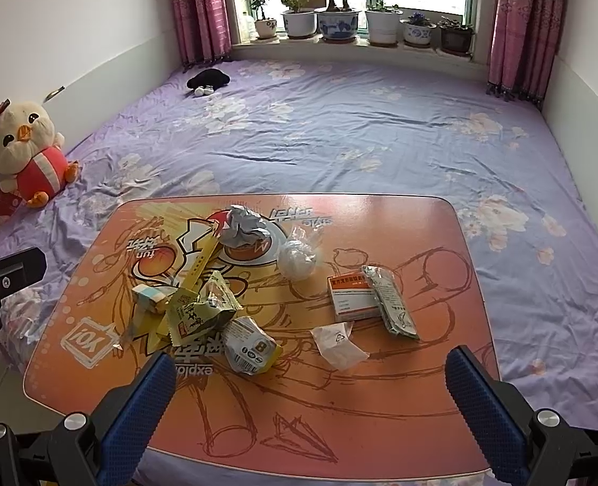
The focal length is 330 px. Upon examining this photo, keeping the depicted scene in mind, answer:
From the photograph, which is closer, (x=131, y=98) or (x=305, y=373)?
(x=305, y=373)

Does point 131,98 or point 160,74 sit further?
point 160,74

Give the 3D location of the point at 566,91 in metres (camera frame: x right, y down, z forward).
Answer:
(1.090, -0.652, 0.902)

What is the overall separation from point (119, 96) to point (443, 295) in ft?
5.966

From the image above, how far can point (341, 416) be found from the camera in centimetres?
26.2

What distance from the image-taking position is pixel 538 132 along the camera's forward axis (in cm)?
106.3

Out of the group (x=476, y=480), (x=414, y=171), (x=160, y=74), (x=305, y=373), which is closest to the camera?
(x=305, y=373)

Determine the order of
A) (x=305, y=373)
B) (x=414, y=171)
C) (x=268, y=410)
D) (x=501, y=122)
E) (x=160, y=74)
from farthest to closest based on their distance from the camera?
1. (x=160, y=74)
2. (x=501, y=122)
3. (x=414, y=171)
4. (x=305, y=373)
5. (x=268, y=410)

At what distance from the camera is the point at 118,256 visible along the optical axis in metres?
0.442

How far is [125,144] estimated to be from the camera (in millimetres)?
1236

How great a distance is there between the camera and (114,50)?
1318mm

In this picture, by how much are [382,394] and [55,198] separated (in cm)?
129.8

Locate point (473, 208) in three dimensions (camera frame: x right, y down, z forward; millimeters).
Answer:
(477, -99, 809)

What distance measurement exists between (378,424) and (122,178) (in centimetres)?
115.7

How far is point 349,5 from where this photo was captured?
1457mm

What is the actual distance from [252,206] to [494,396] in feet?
1.458

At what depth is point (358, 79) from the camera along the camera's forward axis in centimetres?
147.9

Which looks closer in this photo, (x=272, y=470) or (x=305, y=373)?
(x=272, y=470)

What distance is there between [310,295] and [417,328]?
123 millimetres

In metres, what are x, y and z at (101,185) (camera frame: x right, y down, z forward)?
(-0.731, -0.220, 1.042)

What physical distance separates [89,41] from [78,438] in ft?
5.984

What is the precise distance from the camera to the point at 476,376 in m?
0.089

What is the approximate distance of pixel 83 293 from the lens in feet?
1.298
